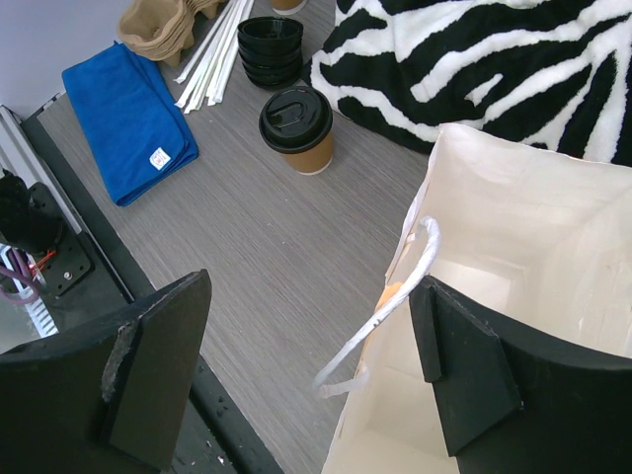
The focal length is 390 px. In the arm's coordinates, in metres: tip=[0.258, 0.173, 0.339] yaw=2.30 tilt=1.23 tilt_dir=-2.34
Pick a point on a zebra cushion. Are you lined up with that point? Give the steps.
Zebra cushion: pixel (534, 73)
Where the gripper would land if it went straight down: (367, 347)
Error right in the image ≈ 0.168 m
Error up in the image ≈ 0.223 m
Image right, in the arm's axes = (cos(yaw), sin(yaw)) = (cos(2.30), sin(2.30)) = (-0.666, 0.746)
Image up, in the arm's axes = (-sin(yaw), cos(yaw)) = (-0.746, -0.666)
Move = error right · image right + error up · image up = 0.168 · (-0.666, 0.746) + 0.223 · (-0.746, -0.666) = (-0.278, -0.023) m
New position = tip + move = (0.258, 0.173) + (-0.278, -0.023) = (-0.020, 0.150) m
Distance to move = √((-0.278)² + (-0.023)²) = 0.279 m
Lined up (within 0.02 m)? 0.279 ≥ 0.02, so no
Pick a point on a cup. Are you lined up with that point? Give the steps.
Cup: pixel (297, 116)
Where the gripper would land if it went straight down: (367, 347)
Error right in the image ≈ -0.064 m
Error up in the image ≈ 0.249 m
Image right, in the arm's axes = (cos(yaw), sin(yaw)) = (cos(2.30), sin(2.30)) = (-0.666, 0.746)
Image up, in the arm's axes = (-sin(yaw), cos(yaw)) = (-0.746, -0.666)
Move = error right · image right + error up · image up = -0.064 · (-0.666, 0.746) + 0.249 · (-0.746, -0.666) = (-0.143, -0.214) m
New position = tip + move = (0.258, 0.173) + (-0.143, -0.214) = (0.115, -0.041) m
Distance to move = √((-0.143)² + (-0.214)²) = 0.257 m
Lined up (within 0.02 m)? 0.257 ≥ 0.02, so no
